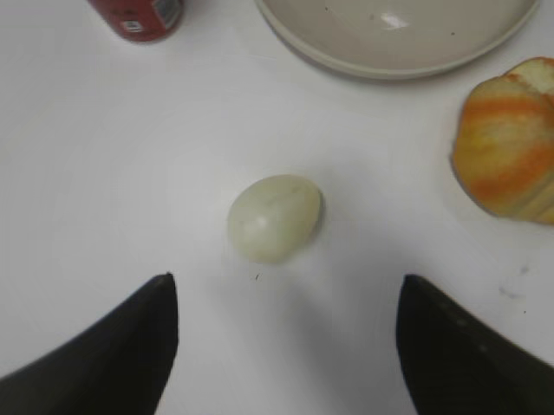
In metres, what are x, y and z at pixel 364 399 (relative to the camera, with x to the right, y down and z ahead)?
(0.059, 0.130, 0.297)

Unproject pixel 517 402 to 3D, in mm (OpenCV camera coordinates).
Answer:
(36, 29, 66)

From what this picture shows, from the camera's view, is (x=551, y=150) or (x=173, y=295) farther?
(x=551, y=150)

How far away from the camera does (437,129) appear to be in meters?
0.320

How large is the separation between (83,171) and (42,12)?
130 mm

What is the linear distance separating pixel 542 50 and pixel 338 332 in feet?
0.873

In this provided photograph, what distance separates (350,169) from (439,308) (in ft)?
0.735

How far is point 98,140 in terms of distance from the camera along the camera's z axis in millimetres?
313

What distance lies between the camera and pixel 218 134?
31.6 cm

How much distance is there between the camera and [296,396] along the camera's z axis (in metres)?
0.296

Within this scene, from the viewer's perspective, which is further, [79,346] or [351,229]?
[351,229]

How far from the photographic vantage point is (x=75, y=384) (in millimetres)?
70

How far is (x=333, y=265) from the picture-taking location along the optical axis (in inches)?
12.07

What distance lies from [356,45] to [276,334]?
0.220 meters

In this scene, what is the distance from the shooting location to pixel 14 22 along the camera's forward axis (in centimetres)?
32.2

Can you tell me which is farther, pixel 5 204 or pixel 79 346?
pixel 5 204

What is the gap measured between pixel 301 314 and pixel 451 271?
111 millimetres

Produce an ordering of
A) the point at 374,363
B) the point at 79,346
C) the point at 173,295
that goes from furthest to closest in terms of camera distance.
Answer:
the point at 374,363, the point at 173,295, the point at 79,346

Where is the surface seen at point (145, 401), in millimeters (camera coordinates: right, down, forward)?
(-30, 44, 98)

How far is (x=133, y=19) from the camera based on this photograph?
0.990 feet

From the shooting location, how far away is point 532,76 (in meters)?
0.287

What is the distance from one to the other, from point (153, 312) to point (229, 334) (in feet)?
0.689

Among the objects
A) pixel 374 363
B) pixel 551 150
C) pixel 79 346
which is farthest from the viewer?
pixel 374 363
